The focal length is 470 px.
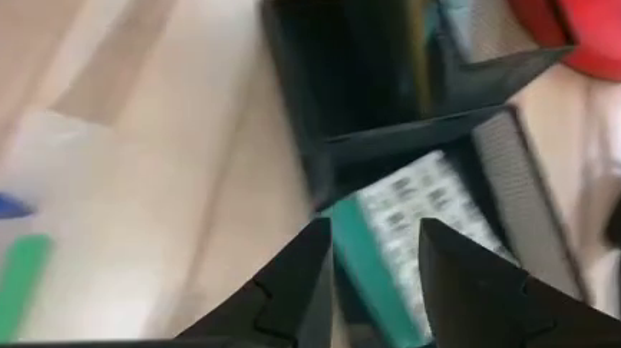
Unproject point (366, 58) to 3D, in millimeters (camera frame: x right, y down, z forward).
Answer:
(32, -67, 264)

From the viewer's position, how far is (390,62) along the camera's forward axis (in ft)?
0.804

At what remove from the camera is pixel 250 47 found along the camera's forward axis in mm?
264

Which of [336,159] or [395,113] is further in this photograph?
[395,113]

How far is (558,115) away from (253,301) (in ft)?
0.930

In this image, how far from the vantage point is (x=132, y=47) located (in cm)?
25.3

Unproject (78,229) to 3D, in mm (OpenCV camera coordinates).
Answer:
(-108, 26, 225)

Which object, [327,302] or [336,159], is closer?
[327,302]

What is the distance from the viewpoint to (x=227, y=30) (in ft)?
0.869

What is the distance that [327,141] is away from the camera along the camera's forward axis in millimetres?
200

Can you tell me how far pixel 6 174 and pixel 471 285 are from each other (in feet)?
0.748

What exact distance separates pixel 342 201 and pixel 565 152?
15.7 cm

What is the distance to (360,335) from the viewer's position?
0.225 meters

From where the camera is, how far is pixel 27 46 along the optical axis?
0.244 m

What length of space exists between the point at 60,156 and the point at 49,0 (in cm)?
8.8

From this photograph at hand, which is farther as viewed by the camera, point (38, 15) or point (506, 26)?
point (506, 26)

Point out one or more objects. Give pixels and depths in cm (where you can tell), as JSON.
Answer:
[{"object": "white green-dotted block", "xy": [423, 212]}, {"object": "organizer", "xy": [373, 89], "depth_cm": 26.1}]

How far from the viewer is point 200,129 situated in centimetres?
24.8
